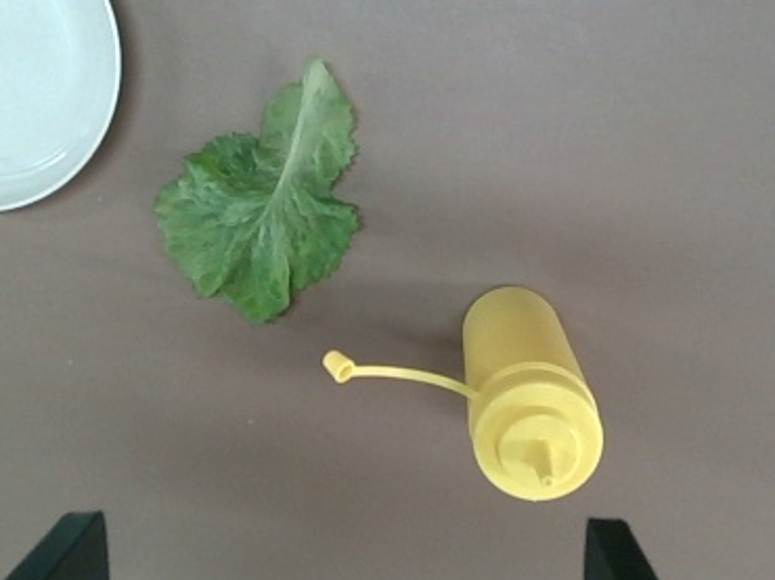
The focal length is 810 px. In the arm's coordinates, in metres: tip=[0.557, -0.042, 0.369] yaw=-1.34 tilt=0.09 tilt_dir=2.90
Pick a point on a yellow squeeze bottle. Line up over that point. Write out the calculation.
Yellow squeeze bottle: pixel (535, 424)
Spot straight below the gripper: (407, 224)
Offset right in the image ~ 0.062 m
Offset up in the image ~ -0.063 m
Image right, in the arm's axes = (cos(yaw), sin(yaw)) = (cos(-1.34), sin(-1.34)) = (0.229, -0.973)
Image up, in the arm's axes = (-sin(yaw), cos(yaw)) = (0.973, 0.229)
Move = offset right * image right + offset up * image up = 0.062 * (0.229, -0.973) + (-0.063) * (0.973, 0.229) = (-0.047, -0.075) m
Target = tip + move = (0.557, -0.042) + (-0.047, -0.075) = (0.510, -0.117) m
Length of the move = sqrt((-0.047)**2 + (-0.075)**2) = 0.089 m
Lined up before moving (within 0.02 m)? 0.089 >= 0.02, so no
